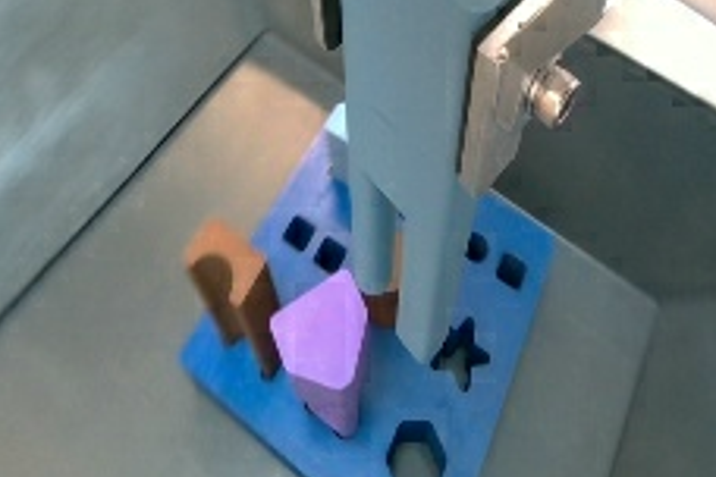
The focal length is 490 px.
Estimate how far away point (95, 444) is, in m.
0.397
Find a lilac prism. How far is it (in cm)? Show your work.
Pixel: (321, 337)
Endpoints: (289, 377), (367, 343)
Size in pixels = √((367 - 289)² + (377 - 343)²) = 85 px
Physical size ≈ 4.5 cm
Distance = focal length · physical size / size in pixels = 490 · 4.5 / 85 = 25.9 cm
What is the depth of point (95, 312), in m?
0.446
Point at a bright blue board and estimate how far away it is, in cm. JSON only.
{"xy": [356, 475], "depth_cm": 34.2}
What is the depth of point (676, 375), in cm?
39.7
